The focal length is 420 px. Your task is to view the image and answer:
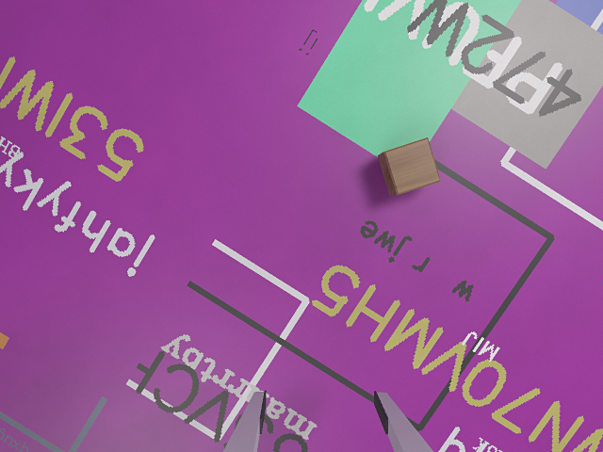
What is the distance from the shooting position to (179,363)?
21.3 cm

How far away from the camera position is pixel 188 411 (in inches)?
8.47

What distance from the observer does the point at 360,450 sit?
0.213 m

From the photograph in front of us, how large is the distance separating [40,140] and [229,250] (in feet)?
0.354

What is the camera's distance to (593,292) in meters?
0.203

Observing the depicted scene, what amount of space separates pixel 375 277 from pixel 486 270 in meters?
0.054

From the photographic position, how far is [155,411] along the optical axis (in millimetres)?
216

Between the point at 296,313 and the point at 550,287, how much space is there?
0.409ft

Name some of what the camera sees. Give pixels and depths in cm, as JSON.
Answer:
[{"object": "block", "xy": [409, 167], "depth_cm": 18.2}]

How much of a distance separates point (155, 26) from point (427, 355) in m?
0.208

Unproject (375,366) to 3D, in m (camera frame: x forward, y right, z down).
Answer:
(0.210, 0.037, 0.070)

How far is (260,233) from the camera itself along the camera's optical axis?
0.207 metres

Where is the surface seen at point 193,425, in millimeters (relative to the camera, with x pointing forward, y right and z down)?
(215, -55, 102)

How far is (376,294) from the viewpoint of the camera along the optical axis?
207mm

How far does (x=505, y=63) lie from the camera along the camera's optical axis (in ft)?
0.646
